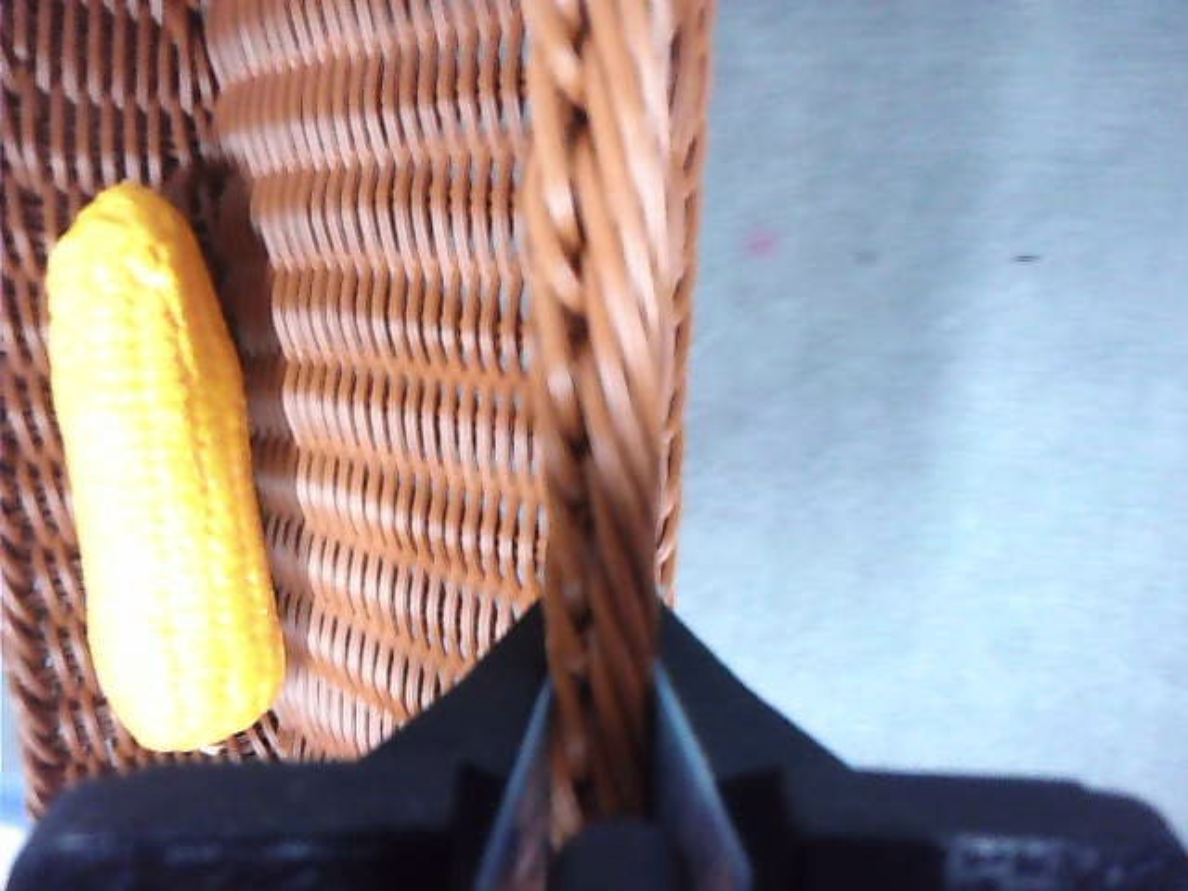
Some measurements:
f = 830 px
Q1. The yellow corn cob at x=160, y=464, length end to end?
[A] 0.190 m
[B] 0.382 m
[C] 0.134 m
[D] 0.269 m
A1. [C] 0.134 m

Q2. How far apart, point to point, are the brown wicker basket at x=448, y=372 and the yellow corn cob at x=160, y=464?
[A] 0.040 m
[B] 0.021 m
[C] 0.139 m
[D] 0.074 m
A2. [D] 0.074 m

